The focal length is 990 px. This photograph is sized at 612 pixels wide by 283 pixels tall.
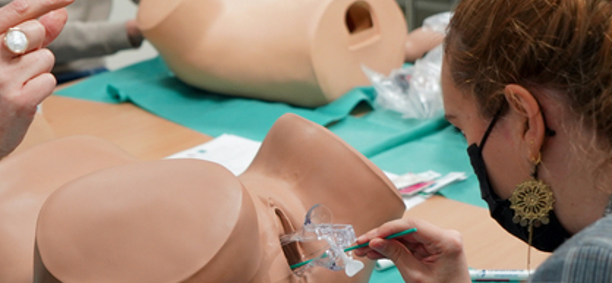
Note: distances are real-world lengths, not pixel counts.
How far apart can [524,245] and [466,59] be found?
67 centimetres

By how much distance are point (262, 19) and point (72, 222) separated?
139cm

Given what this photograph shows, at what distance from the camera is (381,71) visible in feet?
8.11

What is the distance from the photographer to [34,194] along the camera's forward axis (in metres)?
1.34

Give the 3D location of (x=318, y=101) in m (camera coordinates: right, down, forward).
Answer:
(0.03, -0.09, 2.35)

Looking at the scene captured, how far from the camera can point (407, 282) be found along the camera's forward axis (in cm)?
125

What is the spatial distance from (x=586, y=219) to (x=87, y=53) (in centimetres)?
200

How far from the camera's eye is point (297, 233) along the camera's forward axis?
1.24m

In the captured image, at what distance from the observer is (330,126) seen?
89.9 inches

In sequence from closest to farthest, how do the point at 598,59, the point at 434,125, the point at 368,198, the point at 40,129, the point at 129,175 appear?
the point at 598,59
the point at 129,175
the point at 368,198
the point at 40,129
the point at 434,125

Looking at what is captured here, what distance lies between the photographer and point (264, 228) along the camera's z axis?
1222 millimetres

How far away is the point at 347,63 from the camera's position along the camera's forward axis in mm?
2382

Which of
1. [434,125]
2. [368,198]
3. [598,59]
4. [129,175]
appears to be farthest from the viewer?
[434,125]

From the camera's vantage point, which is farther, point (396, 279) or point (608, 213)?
point (396, 279)

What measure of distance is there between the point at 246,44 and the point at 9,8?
1474mm

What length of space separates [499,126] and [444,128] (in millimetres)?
1180

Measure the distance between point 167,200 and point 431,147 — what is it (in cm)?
111

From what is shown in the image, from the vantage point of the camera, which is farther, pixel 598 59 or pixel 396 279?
pixel 396 279

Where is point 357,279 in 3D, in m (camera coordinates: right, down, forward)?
(0.07, 0.18, 1.30)

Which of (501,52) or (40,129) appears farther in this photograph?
(40,129)

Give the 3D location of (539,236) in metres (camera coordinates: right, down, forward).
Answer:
(0.26, 0.11, 1.13)

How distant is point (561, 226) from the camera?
1.10m

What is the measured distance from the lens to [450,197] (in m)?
1.87
